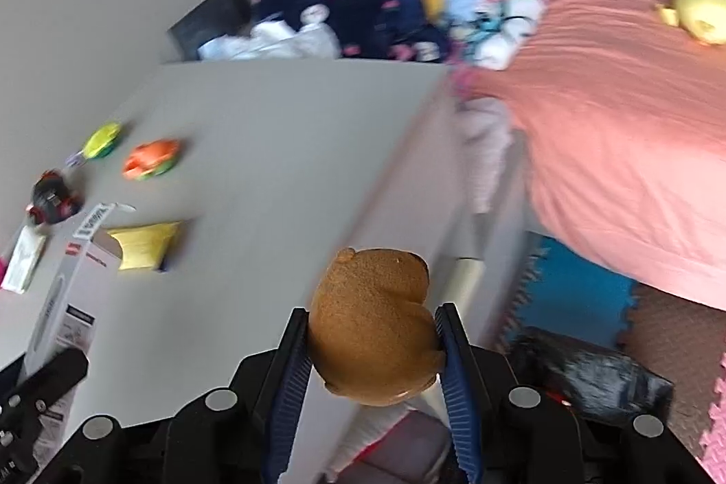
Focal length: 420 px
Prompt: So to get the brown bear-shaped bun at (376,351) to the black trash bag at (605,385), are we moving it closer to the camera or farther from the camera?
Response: farther

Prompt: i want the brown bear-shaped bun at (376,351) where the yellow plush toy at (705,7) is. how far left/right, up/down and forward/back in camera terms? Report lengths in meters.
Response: right: 0.722, then up: 0.489, then forward: 0.514

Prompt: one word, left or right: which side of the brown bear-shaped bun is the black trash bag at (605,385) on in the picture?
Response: right

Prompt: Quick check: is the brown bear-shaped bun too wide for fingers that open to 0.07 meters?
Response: no

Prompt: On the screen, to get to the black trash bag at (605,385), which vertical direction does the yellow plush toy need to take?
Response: down

